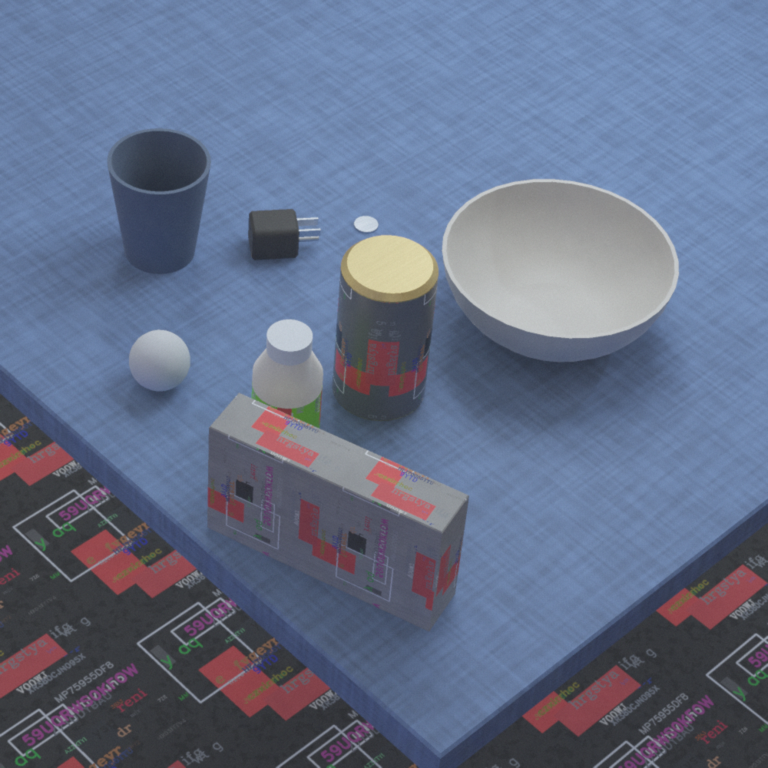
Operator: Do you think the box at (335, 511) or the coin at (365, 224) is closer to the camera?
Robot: The box.
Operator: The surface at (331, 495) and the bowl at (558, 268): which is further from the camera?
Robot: The bowl at (558, 268).
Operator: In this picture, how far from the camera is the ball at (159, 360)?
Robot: ~1.49 m.
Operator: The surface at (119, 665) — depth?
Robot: ~2.37 m.
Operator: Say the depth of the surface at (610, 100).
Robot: ~1.80 m.
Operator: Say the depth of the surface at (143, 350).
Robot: ~1.50 m.
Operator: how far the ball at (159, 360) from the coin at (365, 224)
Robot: ~0.24 m.
